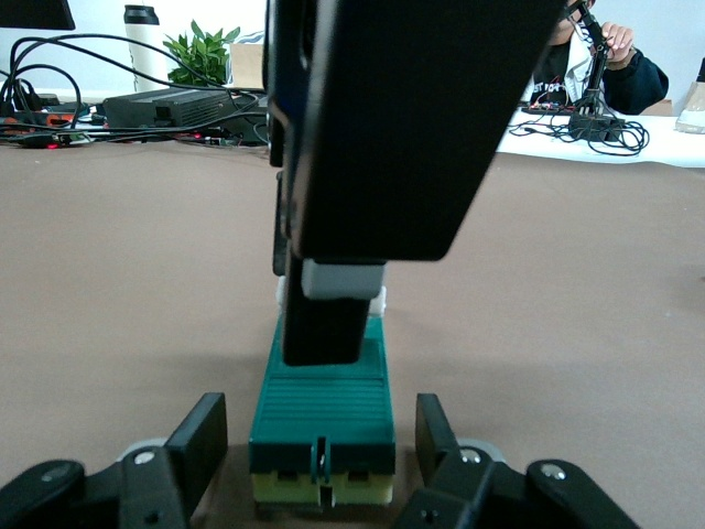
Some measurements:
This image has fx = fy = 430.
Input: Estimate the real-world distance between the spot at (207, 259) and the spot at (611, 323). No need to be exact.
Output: roughly 25 centimetres
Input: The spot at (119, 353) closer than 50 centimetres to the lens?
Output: yes
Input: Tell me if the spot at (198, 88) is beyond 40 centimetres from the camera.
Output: yes
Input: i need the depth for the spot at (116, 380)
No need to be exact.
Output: roughly 18 centimetres
